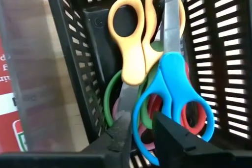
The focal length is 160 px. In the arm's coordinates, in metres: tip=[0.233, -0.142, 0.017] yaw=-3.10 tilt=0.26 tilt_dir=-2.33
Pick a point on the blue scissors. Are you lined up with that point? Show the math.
Blue scissors: at (175, 93)
Where the gripper would land: (138, 114)
Offset right in the image ~ 0.024 m
Offset up in the image ~ 0.017 m
Image right, in the arm's axes = (cos(yaw), sin(yaw)) = (cos(-3.10), sin(-3.10)) = (-0.999, -0.042)
Image up, in the arm's axes = (-sin(yaw), cos(yaw)) = (0.042, -0.999)
Move = offset right * image right + offset up * image up = 0.024 * (-0.999, -0.042) + 0.017 * (0.042, -0.999) = (-0.023, -0.018) m
New position = tip + move = (0.233, -0.142) + (-0.023, -0.018) = (0.210, -0.160) m
Distance to move = sqrt((-0.023)**2 + (-0.018)**2) = 0.029 m
Lined up (within 0.02 m)? 0.029 >= 0.02, so no
